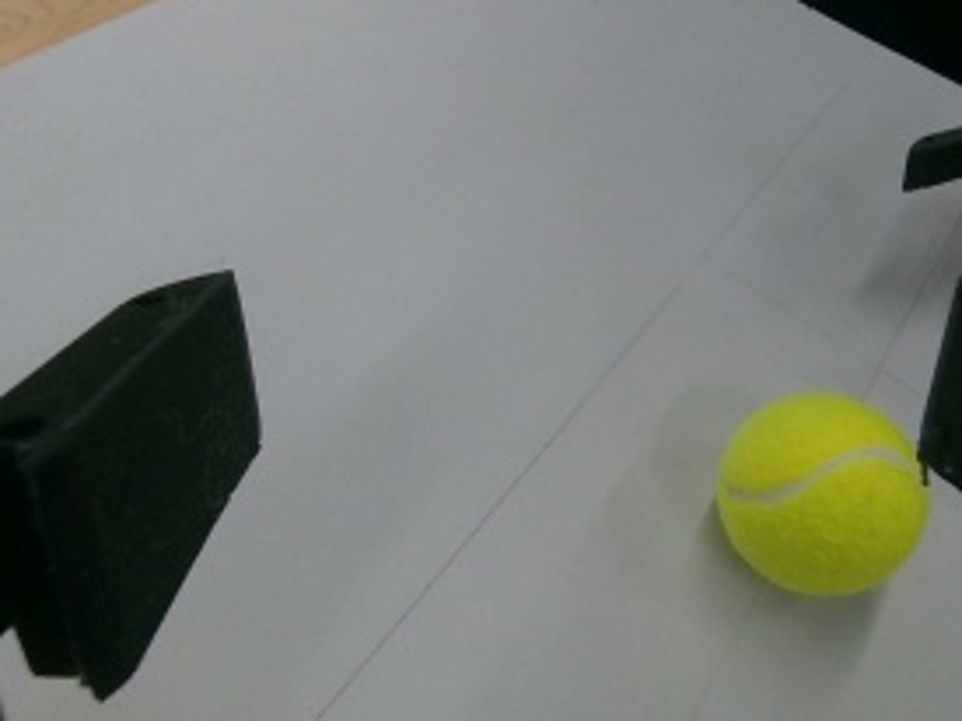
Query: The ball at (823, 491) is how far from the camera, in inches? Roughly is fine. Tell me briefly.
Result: Seen from the camera, the ball at (823, 491) lies at a depth of 9 in.
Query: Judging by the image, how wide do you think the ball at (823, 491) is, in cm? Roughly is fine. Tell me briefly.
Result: Measured across, the ball at (823, 491) comes to 6 cm.
